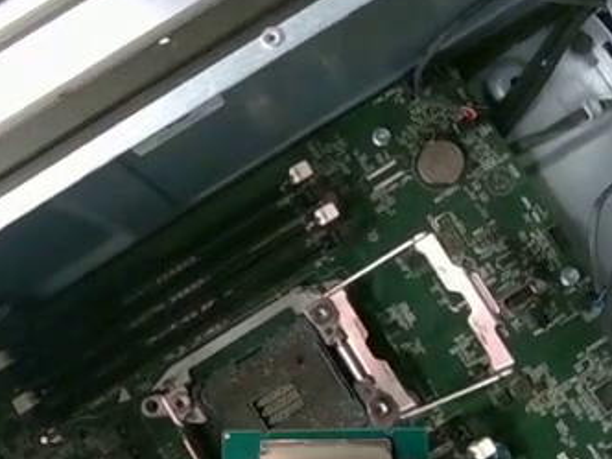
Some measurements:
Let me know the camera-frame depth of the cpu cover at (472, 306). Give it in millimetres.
~315 millimetres

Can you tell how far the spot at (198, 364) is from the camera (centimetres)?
~31.1 centimetres

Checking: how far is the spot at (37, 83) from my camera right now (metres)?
~0.347 metres

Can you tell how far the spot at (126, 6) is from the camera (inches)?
~13.8 inches

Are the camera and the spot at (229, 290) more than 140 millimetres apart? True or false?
true

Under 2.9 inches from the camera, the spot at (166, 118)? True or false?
false

